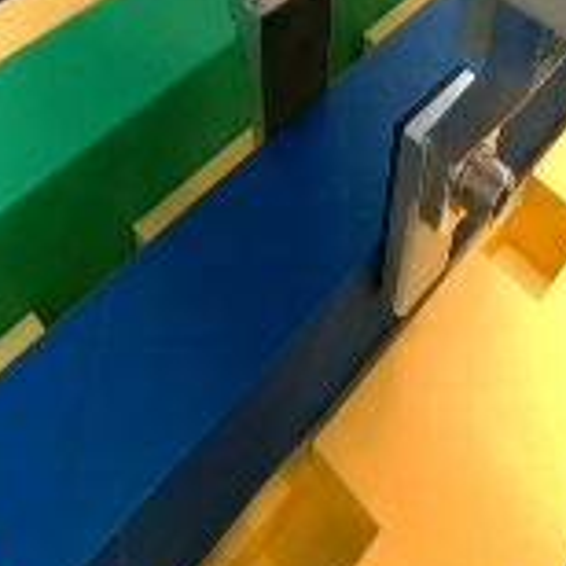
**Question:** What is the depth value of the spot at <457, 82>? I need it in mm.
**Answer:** 109 millimetres

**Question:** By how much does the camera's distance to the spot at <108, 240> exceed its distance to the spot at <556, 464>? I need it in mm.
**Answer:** 29 millimetres

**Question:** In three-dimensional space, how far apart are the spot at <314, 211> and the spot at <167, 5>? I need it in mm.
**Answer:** 78 millimetres

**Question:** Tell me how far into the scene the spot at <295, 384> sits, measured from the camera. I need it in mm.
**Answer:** 123 millimetres

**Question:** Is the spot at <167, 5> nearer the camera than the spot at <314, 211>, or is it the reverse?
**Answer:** the spot at <314, 211>

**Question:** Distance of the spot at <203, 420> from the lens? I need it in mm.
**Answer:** 103 millimetres

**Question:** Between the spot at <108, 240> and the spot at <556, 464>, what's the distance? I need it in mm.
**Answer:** 129 millimetres

